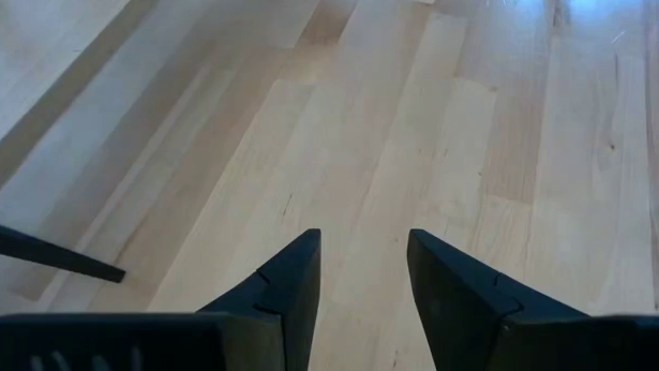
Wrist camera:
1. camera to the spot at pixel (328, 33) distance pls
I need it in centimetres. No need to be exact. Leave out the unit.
42
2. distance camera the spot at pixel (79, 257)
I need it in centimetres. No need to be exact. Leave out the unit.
25
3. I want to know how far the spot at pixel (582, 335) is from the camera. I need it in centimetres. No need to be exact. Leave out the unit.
4
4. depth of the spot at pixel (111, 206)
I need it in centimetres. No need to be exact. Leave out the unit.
33
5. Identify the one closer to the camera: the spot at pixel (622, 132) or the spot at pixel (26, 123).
spot at pixel (26, 123)
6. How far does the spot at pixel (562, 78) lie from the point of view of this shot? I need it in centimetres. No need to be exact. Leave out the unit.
37
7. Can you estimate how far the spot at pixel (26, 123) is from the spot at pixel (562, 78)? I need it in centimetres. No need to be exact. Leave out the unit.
46
